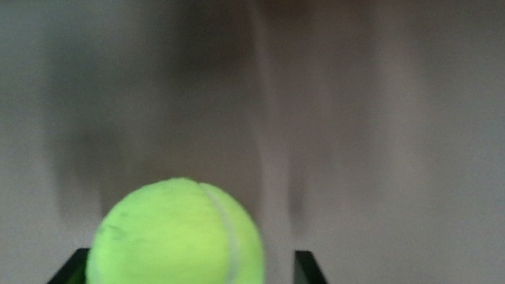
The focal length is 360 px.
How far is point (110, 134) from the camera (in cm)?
16.7
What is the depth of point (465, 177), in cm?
18.1
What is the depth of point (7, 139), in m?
0.164
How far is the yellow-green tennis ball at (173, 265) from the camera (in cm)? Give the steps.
Actual size: about 6.1 cm
Edge pixels: (87, 265), (263, 265)
Size in the image = 263 - 87 = 176 px
Depth = focal length * actual size / size in the image = 360 * 6.1 / 176 = 12.5 cm
